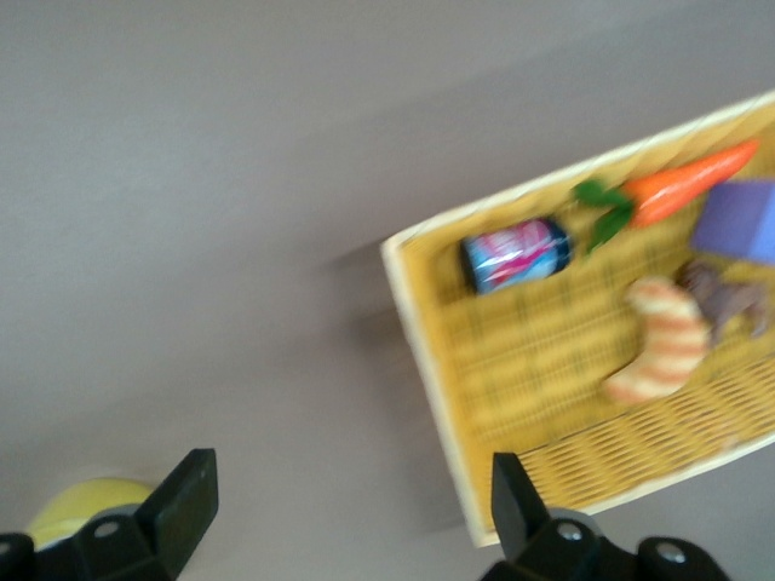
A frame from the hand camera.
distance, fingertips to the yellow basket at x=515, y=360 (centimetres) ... 28.8
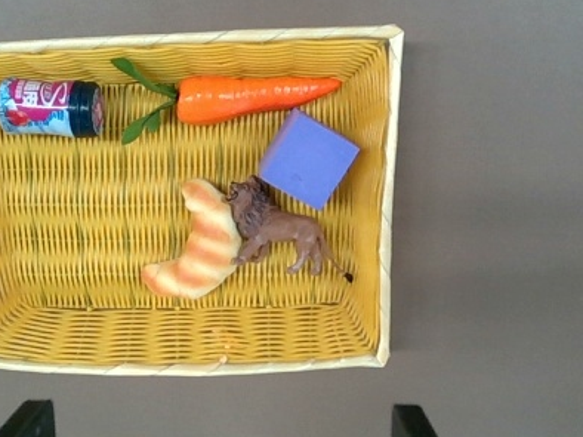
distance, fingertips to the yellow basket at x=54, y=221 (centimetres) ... 42.9
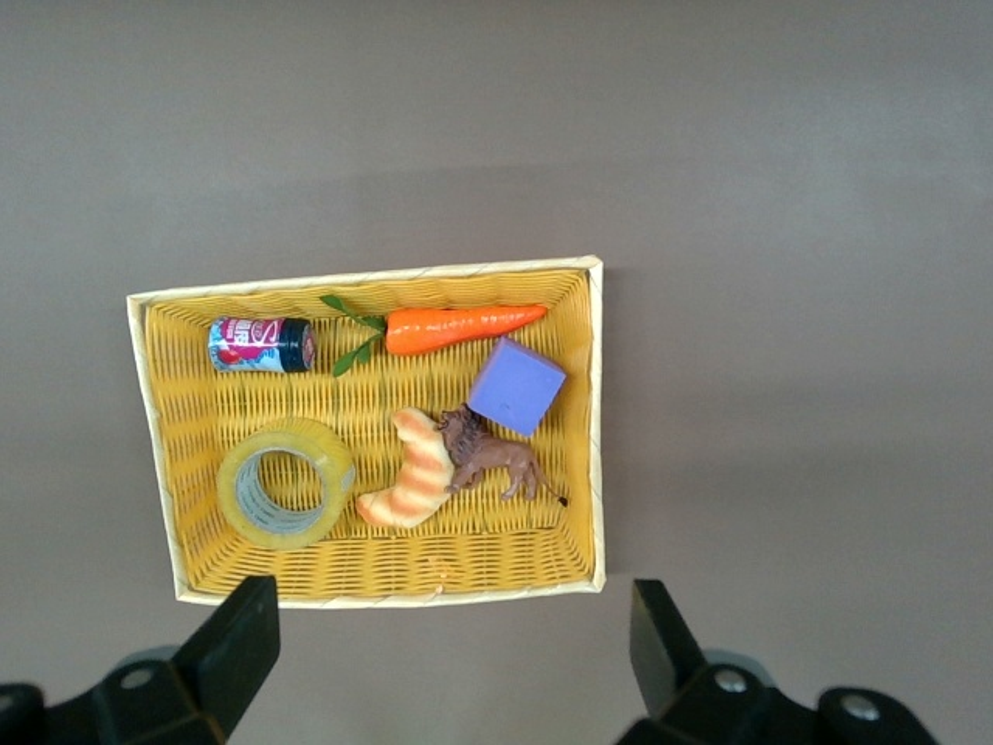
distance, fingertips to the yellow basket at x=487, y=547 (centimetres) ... 41.8
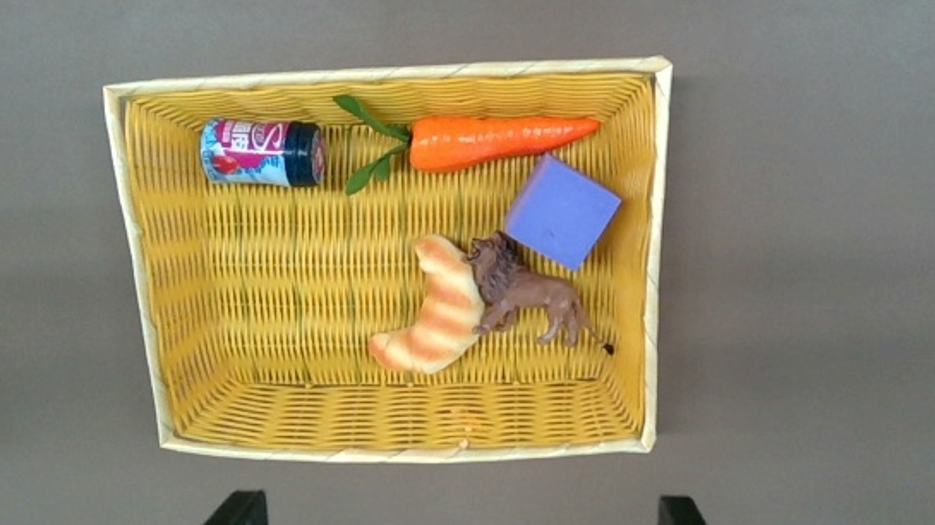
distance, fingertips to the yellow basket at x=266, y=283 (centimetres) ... 43.0
